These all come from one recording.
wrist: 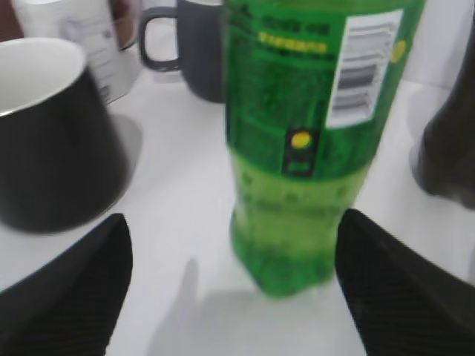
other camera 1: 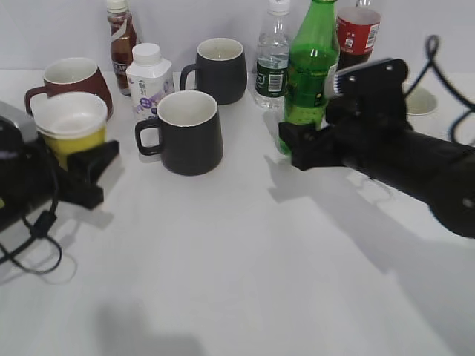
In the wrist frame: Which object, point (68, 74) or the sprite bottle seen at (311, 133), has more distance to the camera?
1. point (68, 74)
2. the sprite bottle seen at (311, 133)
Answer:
1
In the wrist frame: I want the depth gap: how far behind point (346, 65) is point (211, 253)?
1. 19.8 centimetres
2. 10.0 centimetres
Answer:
2
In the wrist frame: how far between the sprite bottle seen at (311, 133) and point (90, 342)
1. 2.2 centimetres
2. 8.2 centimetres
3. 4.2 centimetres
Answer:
2
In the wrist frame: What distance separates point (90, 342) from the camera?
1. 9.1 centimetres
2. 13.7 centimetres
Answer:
1
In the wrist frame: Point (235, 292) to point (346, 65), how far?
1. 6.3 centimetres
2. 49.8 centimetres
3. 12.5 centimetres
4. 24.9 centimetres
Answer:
3
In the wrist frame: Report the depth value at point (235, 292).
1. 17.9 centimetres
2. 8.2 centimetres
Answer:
1
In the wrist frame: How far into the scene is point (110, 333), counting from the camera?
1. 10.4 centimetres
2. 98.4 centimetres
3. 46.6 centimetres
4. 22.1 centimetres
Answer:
1
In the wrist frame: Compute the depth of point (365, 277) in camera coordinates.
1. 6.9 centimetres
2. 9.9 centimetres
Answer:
2
